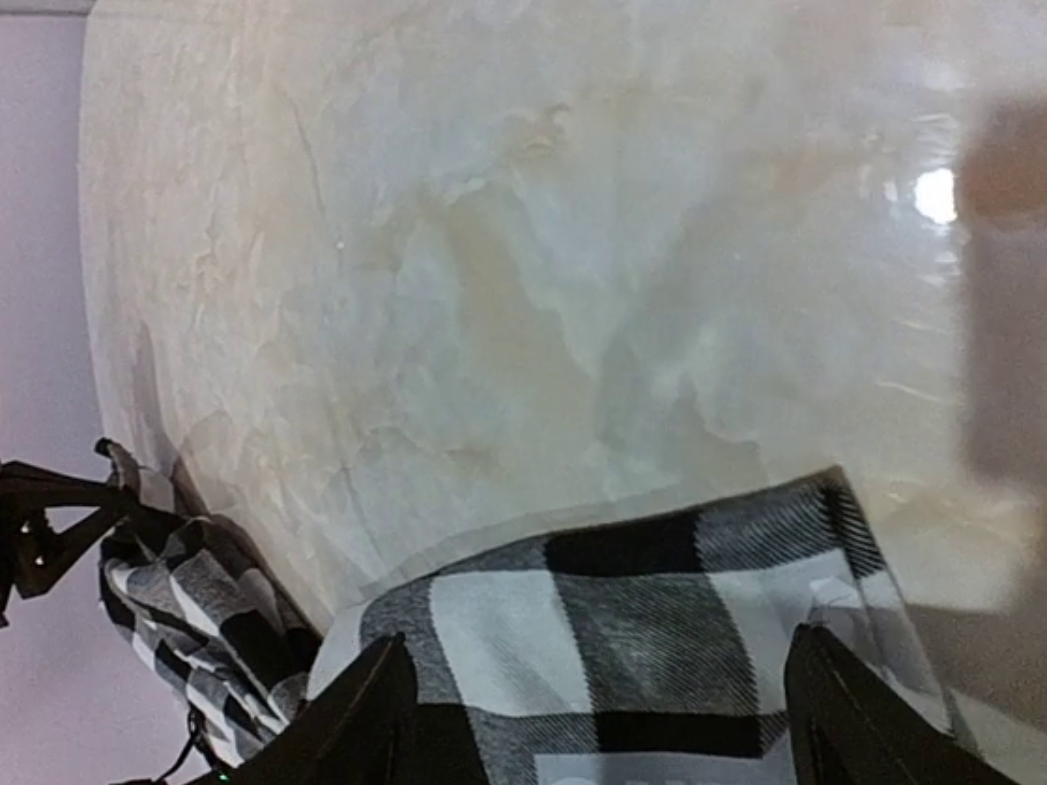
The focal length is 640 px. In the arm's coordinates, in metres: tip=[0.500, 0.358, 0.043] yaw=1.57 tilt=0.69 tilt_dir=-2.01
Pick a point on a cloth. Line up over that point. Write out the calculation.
Cloth: pixel (604, 655)
Where the gripper would land: (676, 604)
Gap right in the picture ≈ -0.013 m
Gap up in the picture ≈ -0.016 m
Picture right, in the arm's axes = (cos(yaw), sin(yaw)) = (cos(1.57), sin(1.57)) = (0.001, 1.000)
Picture up, in the arm's axes = (-sin(yaw), cos(yaw)) = (-1.000, 0.001)
Move = gap right · picture right + gap up · picture up = -0.013 · (0.001, 1.000) + (-0.016) · (-1.000, 0.001) = (0.016, -0.013) m
New position = tip + move = (0.500, 0.358) + (0.016, -0.013) = (0.516, 0.345) m
Length of the move = √(0.016² + (-0.013)²) = 0.021 m
Already lined up (within 0.02 m)? 0.021 ≥ 0.02, so no
